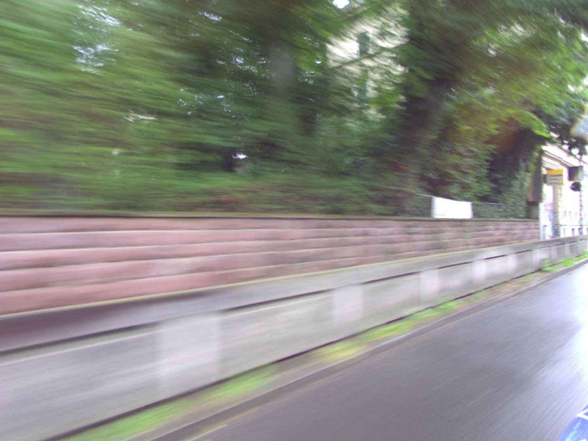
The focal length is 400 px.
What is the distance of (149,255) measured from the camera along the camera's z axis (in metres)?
4.93

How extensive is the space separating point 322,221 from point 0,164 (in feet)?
16.3

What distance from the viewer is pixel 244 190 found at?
668cm

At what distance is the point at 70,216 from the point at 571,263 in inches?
539

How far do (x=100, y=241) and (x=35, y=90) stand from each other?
175cm

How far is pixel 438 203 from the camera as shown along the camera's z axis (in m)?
12.0

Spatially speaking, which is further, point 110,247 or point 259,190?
point 259,190

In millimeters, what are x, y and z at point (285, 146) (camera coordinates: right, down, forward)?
(-184, -1370, 7701)

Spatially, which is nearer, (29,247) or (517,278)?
(29,247)

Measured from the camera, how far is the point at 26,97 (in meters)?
4.34

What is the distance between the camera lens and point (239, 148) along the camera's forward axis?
23.6 ft

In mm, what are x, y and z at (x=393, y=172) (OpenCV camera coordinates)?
(2452, -1138, 10187)

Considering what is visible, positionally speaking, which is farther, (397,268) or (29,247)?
(397,268)

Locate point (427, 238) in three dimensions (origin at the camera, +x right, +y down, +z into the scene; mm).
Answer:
(3413, 443, 10676)

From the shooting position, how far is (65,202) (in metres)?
4.79

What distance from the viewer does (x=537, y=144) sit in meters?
19.0

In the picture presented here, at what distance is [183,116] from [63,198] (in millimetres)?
2516

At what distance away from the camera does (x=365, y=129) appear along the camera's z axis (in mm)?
10640

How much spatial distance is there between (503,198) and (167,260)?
50.0 feet

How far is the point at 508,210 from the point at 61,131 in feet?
55.2

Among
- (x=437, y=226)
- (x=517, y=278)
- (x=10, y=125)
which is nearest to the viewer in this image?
(x=10, y=125)

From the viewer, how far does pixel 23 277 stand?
3.86 m

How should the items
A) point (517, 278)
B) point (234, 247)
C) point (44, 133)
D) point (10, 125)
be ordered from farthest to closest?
point (517, 278) → point (234, 247) → point (44, 133) → point (10, 125)
